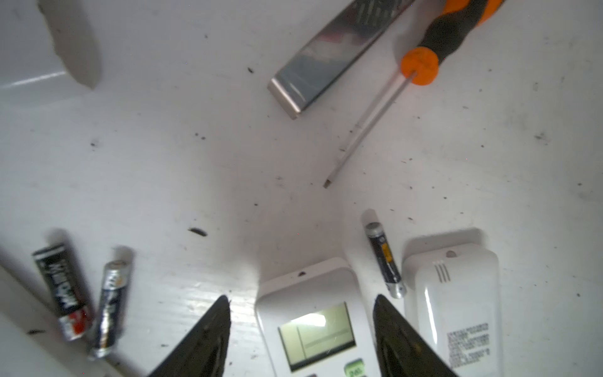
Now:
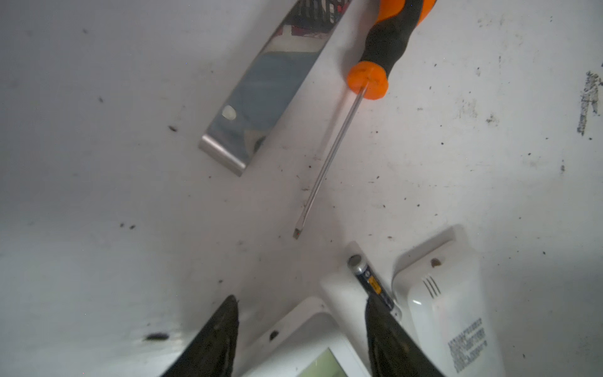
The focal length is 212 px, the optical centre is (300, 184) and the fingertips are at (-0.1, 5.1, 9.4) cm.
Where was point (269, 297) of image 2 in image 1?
[292, 233]
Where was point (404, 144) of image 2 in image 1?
[443, 135]
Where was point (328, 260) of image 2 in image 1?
[349, 219]
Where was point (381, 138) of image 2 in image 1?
[421, 124]
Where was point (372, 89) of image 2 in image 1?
[422, 73]
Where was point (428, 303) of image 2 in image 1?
[435, 286]
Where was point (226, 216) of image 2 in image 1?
[273, 152]
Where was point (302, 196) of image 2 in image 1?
[338, 155]
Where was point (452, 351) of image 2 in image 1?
[450, 343]
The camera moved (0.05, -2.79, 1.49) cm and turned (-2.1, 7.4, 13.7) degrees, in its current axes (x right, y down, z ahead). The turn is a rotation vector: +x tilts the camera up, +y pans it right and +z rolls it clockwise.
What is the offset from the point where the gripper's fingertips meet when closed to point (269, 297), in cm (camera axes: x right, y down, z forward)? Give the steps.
In image 1: (292, 233)
Lens distortion: small
With the camera's turn undone = (292, 233) rotated by (2.1, -7.4, -13.7) degrees = (276, 229)
Disparity in y = 229 - 297 = -68 px
Pixels from centre = 229 - 184 = 45 px
Depth = (focal length × move down - pixels from centre × move ahead) / disparity = (212 × (-2.79) - 45 × 1.49) / (-68) = (-591.48 - 67.05) / (-68) = -658.53 / (-68) = 9.7 cm
Right of the camera ≈ -1.4 cm
Down from the camera ≈ 4.9 cm
From the fingertips = (right, down, depth) - fingertips = (-1.4, 4.9, 9.7) - (-0.1, 5.1, 9.4) = (-1.3, -0.2, 0.3) cm
Is that point where the fingertips would close? yes
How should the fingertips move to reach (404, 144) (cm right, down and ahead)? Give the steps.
In image 1: (443, 135)
Lens distortion: small
With the camera's turn undone = (443, 135) rotated by (2.1, -7.4, -13.7) degrees = (393, 103)
Disparity in y = 103 - 144 = -41 px
Pixels from centre = 103 - 184 = -81 px
Depth = (focal length × move down - pixels from centre × move ahead) / disparity = (212 × (-2.79) - (-81) × 1.49) / (-41) = (-591.48 - (-120.69)) / (-41) = -470.79 / (-41) = 11.5 cm
Right of the camera ≈ 5.7 cm
Down from the camera ≈ -2.0 cm
From the fingertips = (right, down, depth) - fingertips = (5.7, -2.0, 11.5) - (-0.1, 5.1, 9.4) = (5.8, -7.1, 2.1) cm
Is that point where the fingertips would close? no
